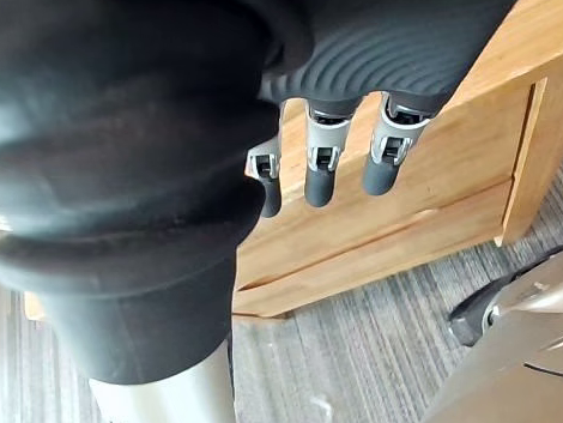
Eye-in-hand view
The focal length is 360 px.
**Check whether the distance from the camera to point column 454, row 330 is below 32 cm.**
No.

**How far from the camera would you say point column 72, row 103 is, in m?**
Roughly 0.043 m from the viewpoint.

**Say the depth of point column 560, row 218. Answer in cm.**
The camera is 52.7 cm from point column 560, row 218.

